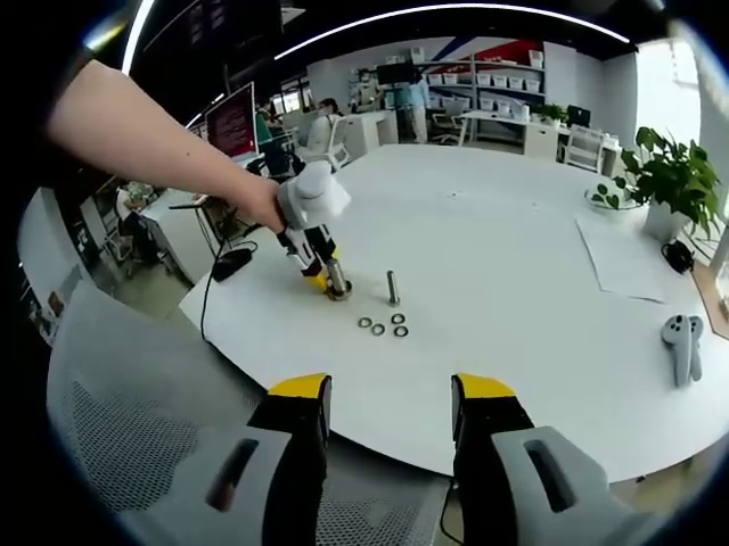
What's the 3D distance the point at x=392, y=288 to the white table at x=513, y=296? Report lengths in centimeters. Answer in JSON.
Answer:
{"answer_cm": 18.7}
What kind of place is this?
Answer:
It looks like an office or workspace with desks, shelves and people in the background.
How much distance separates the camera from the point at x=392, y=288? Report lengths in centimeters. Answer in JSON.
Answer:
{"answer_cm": 33.5}
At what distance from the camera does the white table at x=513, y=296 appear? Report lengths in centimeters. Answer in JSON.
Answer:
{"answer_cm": 32.5}
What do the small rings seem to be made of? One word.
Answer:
Metal
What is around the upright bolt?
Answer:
Small metal rings, a hand-held gripper, paper and a potted plant.
